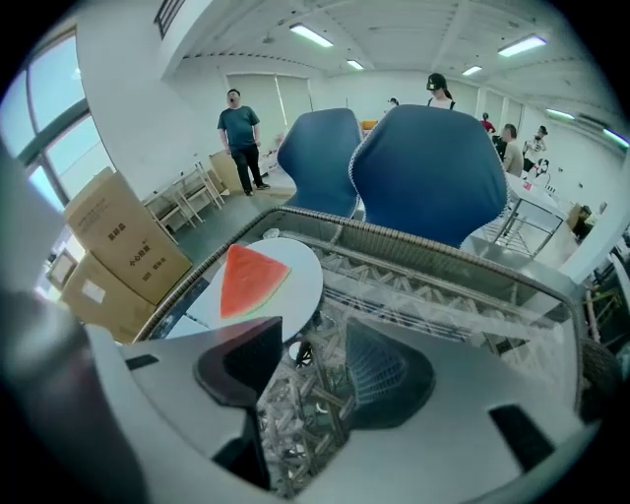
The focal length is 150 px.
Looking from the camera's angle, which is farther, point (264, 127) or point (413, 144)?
point (264, 127)

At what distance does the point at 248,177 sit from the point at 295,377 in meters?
2.662

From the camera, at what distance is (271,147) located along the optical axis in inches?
135.62

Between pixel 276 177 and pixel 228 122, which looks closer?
pixel 228 122

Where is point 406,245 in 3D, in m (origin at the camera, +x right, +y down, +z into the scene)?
(0.120, -0.003, 0.175)

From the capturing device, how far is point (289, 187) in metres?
2.248

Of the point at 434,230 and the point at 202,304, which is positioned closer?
the point at 202,304

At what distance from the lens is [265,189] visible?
228.1 cm

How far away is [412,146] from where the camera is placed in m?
0.309

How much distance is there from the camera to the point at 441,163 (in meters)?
0.280

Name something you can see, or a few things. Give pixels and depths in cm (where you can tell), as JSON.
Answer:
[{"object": "slice", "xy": [247, 278]}, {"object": "person", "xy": [238, 132], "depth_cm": 171.8}]

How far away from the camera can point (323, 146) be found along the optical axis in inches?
22.63

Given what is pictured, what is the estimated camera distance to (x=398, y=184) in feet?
1.234

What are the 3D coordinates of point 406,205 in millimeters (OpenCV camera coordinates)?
(275, -128, 391)

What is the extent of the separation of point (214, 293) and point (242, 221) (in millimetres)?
1658

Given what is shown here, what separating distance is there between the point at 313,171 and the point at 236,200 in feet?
6.424

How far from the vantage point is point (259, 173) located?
7.828ft

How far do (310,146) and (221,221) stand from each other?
1.635 m
